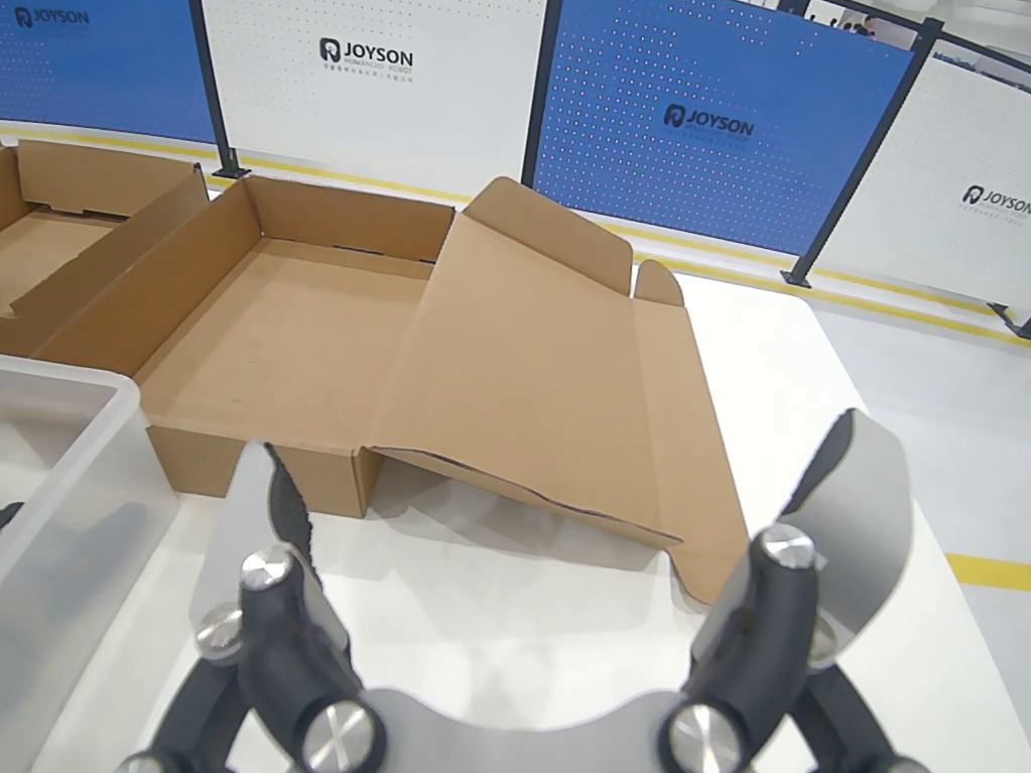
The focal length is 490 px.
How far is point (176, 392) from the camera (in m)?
0.350
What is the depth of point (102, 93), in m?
2.110
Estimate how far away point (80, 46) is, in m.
1.966
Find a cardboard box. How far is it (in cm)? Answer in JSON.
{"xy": [301, 316], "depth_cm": 42.9}
